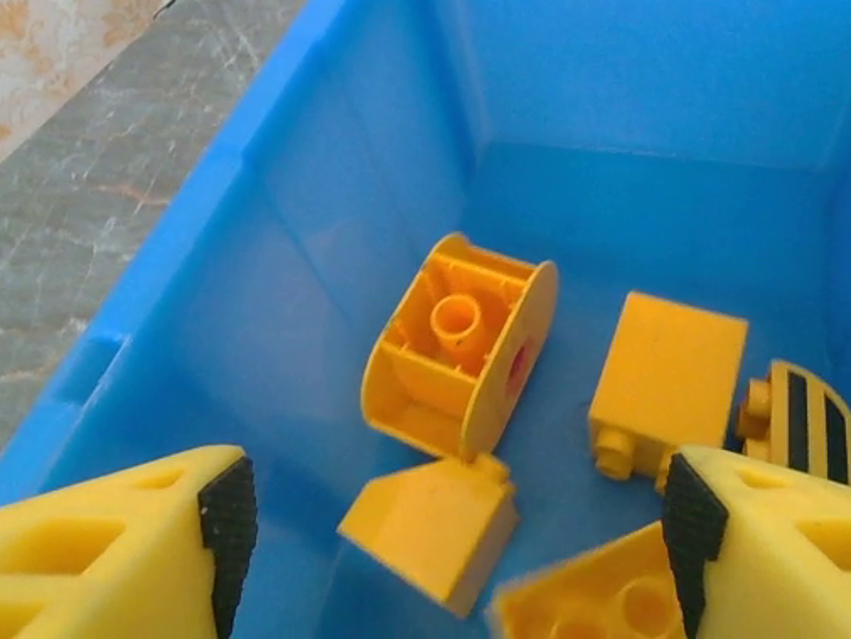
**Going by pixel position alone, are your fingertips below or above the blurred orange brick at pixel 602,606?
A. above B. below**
A

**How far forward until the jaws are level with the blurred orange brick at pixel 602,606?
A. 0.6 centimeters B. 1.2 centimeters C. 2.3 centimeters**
C

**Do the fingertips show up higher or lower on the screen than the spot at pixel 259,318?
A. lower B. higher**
A

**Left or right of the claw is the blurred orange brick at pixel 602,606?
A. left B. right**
B

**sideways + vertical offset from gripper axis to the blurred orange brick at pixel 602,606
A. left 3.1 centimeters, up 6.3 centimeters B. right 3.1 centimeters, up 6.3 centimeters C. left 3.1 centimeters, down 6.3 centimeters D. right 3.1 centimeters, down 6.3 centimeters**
D

